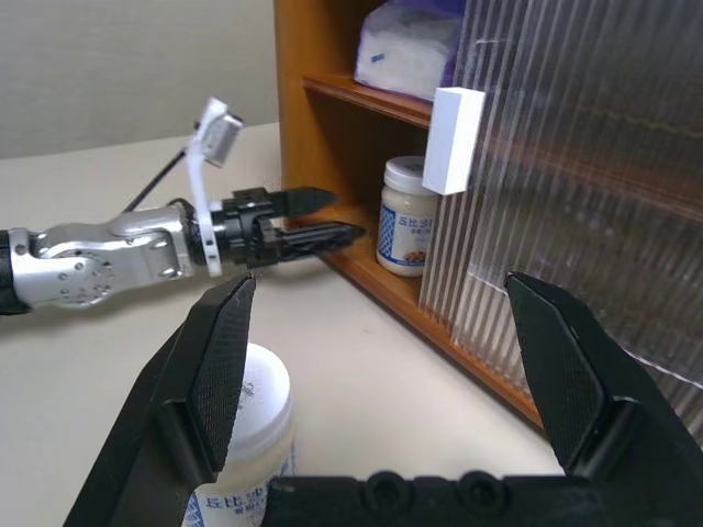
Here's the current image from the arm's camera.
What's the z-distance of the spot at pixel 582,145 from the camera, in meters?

Roughly 0.196 meters from the viewpoint.

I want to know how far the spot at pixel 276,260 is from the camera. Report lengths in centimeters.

Around 33.2 centimeters.

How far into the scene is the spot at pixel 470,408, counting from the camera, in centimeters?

I'd say 28.5 centimeters.

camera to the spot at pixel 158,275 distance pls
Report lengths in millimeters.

It's 318 millimeters away.

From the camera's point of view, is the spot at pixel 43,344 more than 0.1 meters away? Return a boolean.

True

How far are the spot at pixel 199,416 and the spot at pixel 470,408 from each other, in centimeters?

25.0 centimeters

